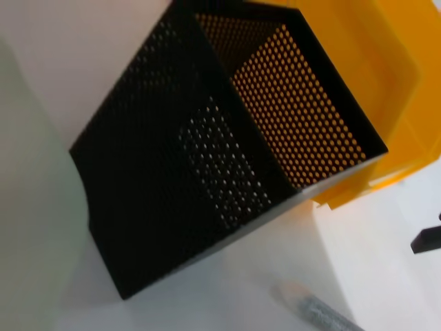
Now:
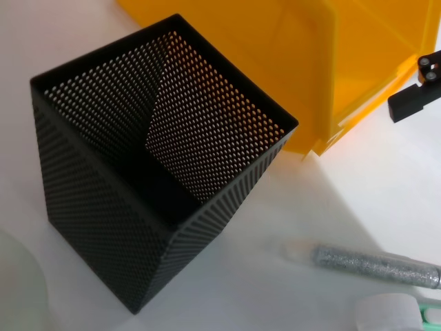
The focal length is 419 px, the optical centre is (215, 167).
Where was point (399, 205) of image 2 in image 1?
[377, 287]
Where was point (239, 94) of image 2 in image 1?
[330, 106]
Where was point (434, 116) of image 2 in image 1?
[411, 219]
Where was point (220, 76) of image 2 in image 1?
[317, 82]
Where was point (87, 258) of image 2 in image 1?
[94, 222]
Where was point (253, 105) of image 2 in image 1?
[341, 121]
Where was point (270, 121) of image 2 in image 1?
[354, 141]
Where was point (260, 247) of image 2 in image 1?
[254, 279]
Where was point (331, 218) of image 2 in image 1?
[320, 277]
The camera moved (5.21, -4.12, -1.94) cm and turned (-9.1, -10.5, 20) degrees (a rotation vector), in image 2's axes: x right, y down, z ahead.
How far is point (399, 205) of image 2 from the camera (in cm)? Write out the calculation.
Same point in image 1: (377, 287)
Lens distortion: small
Without the rotation = (377, 287) rotated by (9.1, 10.5, -20) degrees = (490, 147)
Disparity in x = 490 - 399 = 91 px
Pixels from centre = 490 - 215 = 275 px
Depth = (focal length × move right - pixels from centre × move ahead) / disparity = (419 × 5.21 - 275 × (-1.94)) / 91 = (2182.99 - (-533.5)) / 91 = 2716.49 / 91 = 29.9 cm
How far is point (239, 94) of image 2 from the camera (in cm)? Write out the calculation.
Same point in image 1: (330, 106)
Lens distortion: small
Without the rotation = (330, 106) rotated by (9.1, 10.5, -20) degrees = (380, -24)
Disparity in x = 380 - 239 = 141 px
Pixels from centre = 380 - 215 = 165 px
Depth = (focal length × move right - pixels from centre × move ahead) / disparity = (419 × 5.21 - 165 × (-1.94)) / 141 = (2182.99 - (-320.1)) / 141 = 2503.09 / 141 = 17.8 cm
